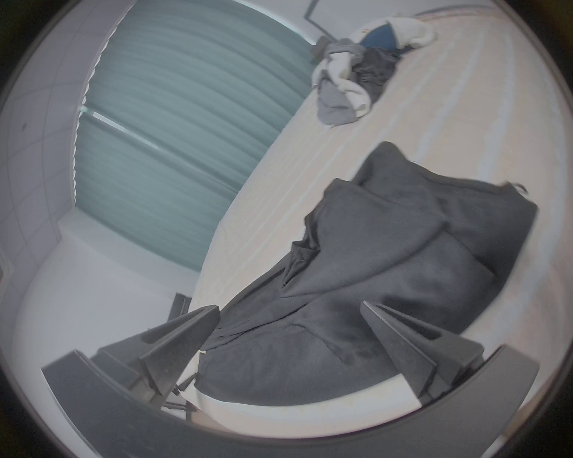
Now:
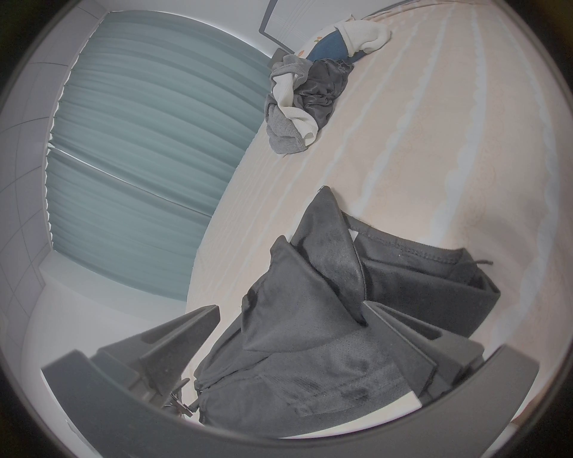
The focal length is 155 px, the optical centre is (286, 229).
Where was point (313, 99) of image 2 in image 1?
[367, 77]
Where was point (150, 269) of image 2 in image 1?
[170, 237]
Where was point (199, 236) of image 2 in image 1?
[222, 211]
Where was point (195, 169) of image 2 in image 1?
[227, 144]
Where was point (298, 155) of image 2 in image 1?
[349, 125]
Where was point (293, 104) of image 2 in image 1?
[349, 78]
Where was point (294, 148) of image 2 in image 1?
[345, 119]
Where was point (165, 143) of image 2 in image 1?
[201, 115]
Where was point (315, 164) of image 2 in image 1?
[369, 130]
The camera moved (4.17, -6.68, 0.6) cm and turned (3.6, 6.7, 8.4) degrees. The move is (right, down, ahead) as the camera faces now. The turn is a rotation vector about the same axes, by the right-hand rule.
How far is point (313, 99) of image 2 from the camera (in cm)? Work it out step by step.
In image 1: (367, 77)
Lens distortion: too large to triangulate
Depth ≈ 23.0 cm
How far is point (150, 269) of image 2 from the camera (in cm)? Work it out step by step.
In image 1: (170, 237)
Lens distortion: too large to triangulate
Depth ≈ 162.7 cm
